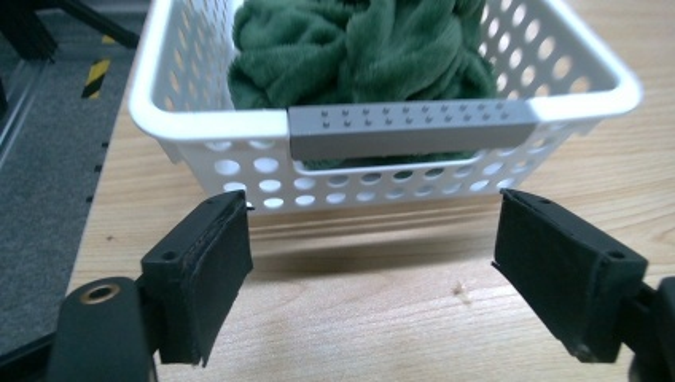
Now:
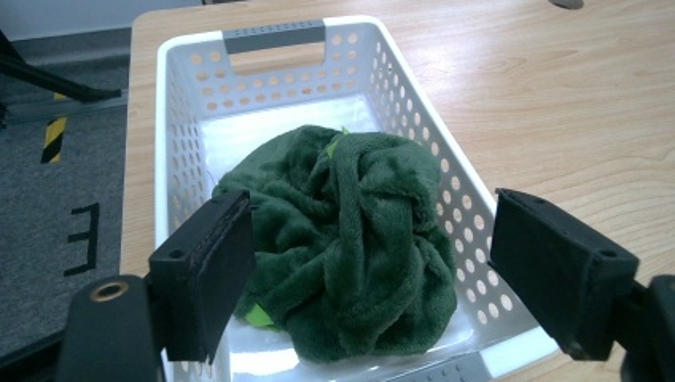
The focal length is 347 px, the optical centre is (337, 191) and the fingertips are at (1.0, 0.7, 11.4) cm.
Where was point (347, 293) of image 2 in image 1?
[371, 48]
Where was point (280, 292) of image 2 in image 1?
[294, 70]
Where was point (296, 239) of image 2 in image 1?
[319, 38]
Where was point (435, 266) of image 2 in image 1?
[474, 74]
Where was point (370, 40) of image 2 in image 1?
out of view
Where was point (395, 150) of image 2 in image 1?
out of view
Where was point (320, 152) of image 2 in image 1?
out of view
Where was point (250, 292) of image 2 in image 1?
[258, 88]
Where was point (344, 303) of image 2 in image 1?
[366, 59]
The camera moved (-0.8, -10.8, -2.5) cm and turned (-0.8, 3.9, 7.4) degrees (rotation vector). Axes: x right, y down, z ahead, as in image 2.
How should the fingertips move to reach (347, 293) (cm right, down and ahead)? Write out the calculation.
In image 1: (371, 48)
Lens distortion: small
Corrected for the turn = (371, 48) rotated by (0.8, -3.9, -7.4) degrees = (328, 41)
Disparity in y = 41 − 293 = -252 px
Pixels from centre = 41 − 191 = -150 px
Depth = (focal length × move down − pixels from centre × move ahead) ÷ disparity = (347 × (-10.8) − (-150) × (-2.5)) ÷ (-252) = (-3747.6 − 375) ÷ (-252) = -4122.6 ÷ (-252) = 16.4 cm
Right of the camera = (x − centre x) × depth ÷ focal length = (347 − 337) × 16.4 ÷ 347 = 0.5 cm
Down from the camera = (y − centre y) × depth ÷ focal length = (293 − 191) × 16.4 ÷ 347 = 4.8 cm
Offset = (right, down, depth) − fingertips = (0.5, 4.8, 16.4) − (1.0, 0.7, 11.4) = (-0.5, 4.1, 5.0) cm
Between the fingers? no
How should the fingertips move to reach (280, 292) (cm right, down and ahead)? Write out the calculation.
In image 1: (294, 70)
Lens distortion: small
Corrected for the turn = (294, 70) rotated by (0.8, -3.9, -7.4) degrees = (254, 71)
Disparity in y = 71 − 292 = -221 px
Pixels from centre = 71 − 191 = -120 px
Depth = (focal length × move down − pixels from centre × move ahead) ÷ disparity = (347 × (-10.8) − (-120) × (-2.5)) ÷ (-221) = (-3747.6 − 300) ÷ (-221) = -4047.6 ÷ (-221) = 18.3 cm
Right of the camera = (x − centre x) × depth ÷ focal length = (280 − 337) × 18.3 ÷ 347 = -3.0 cm
Down from the camera = (y − centre y) × depth ÷ focal length = (292 − 191) × 18.3 ÷ 347 = 5.3 cm
Offset = (right, down, depth) − fingertips = (-3.0, 5.3, 18.3) − (1.0, 0.7, 11.4) = (-4.0, 4.6, 6.9) cm
Between the fingers? no
